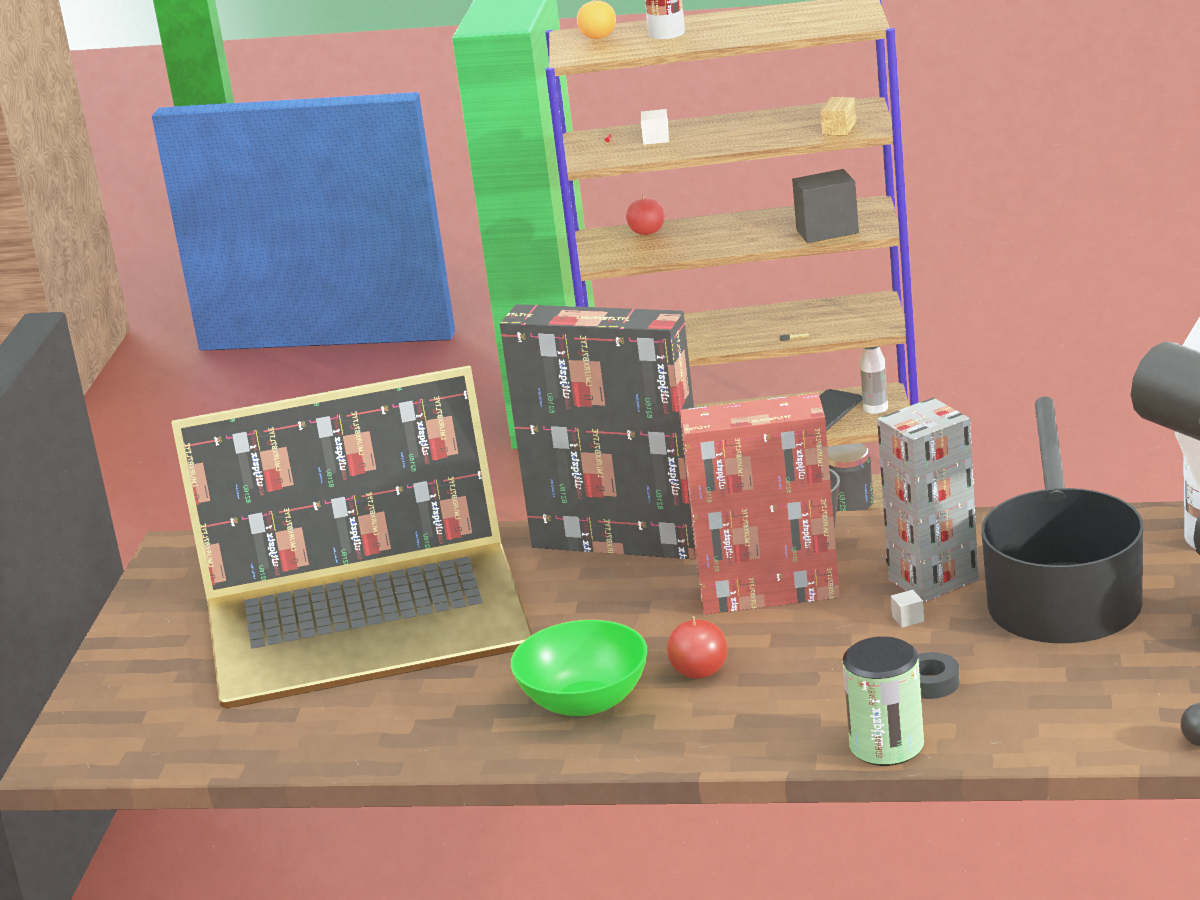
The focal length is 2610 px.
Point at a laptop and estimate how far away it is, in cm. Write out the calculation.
Position in the image: (347, 537)
Endpoints: (200, 564), (495, 509)
Span in pixels = sqrt((495 - 200)^2 + (564 - 509)^2) = 300 px
Physical span ≈ 34.6 cm
Distance from the camera = focal length * physical span / span in pixels = 2610 * 34.6 / 300 = 301.0 cm
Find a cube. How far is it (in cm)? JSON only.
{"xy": [907, 608], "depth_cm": 280.0}
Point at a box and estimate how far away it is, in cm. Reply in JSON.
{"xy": [601, 427], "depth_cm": 294.4}
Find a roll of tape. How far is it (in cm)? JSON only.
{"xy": [942, 674], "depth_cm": 268.3}
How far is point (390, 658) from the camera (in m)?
2.848
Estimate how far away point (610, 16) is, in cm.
424.0
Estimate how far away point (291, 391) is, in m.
5.351
